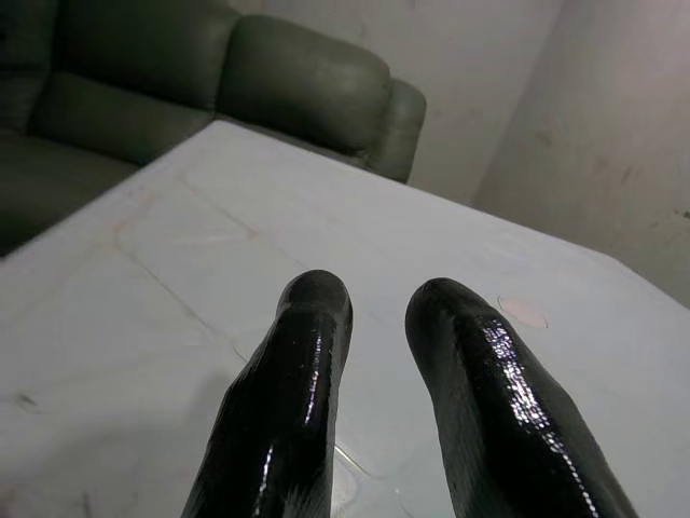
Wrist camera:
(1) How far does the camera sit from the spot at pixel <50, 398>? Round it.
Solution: 0.17 m, roughly.
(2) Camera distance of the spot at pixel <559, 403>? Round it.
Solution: It's 0.06 m away.
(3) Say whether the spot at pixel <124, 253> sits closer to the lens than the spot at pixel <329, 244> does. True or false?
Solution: true
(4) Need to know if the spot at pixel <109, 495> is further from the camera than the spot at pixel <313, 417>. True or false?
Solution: true
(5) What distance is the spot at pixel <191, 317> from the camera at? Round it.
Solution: Approximately 0.25 m.
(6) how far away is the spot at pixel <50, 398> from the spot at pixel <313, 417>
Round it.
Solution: Around 0.16 m.
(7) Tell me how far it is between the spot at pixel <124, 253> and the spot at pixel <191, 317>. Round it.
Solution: Just about 0.07 m.
